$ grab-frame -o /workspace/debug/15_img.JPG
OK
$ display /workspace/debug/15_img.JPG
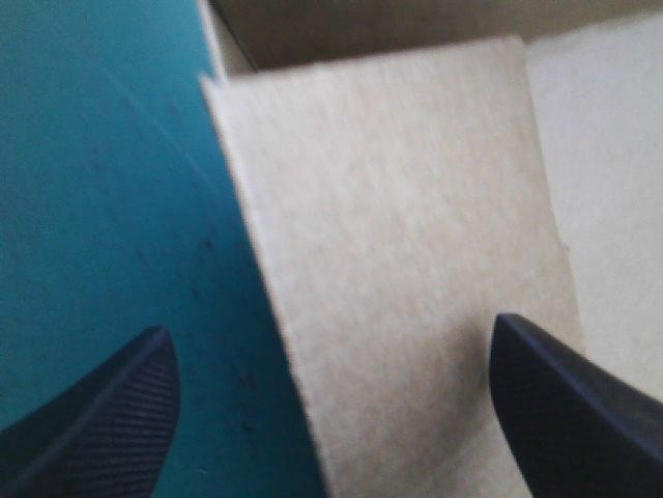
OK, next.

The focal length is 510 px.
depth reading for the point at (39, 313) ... 216 millimetres
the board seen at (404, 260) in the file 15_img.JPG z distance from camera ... 111 millimetres
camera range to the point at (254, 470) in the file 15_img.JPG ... 223 millimetres
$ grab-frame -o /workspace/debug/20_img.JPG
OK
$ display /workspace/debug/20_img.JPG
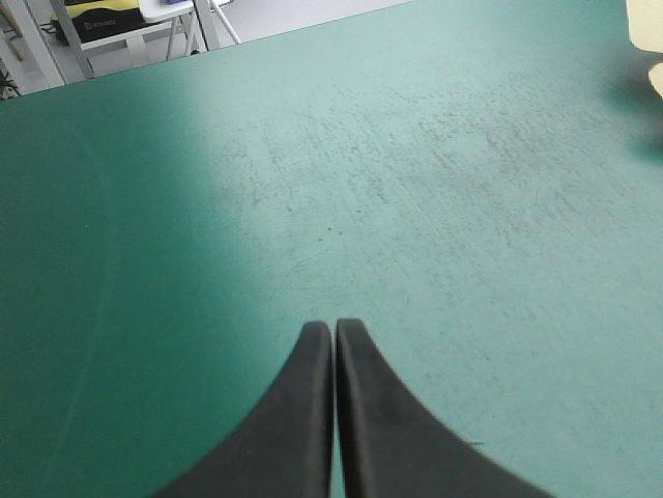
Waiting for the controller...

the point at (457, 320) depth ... 321 millimetres
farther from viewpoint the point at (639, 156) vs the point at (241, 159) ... the point at (241, 159)
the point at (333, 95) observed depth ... 567 millimetres
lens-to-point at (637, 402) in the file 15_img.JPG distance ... 80 millimetres
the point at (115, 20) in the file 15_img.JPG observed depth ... 202 millimetres
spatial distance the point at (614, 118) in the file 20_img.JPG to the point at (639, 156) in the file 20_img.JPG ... 59 millimetres
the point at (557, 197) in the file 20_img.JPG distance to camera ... 395 millimetres
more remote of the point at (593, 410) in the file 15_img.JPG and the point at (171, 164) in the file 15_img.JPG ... the point at (171, 164) in the file 15_img.JPG
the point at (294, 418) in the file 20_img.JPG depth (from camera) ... 77 millimetres
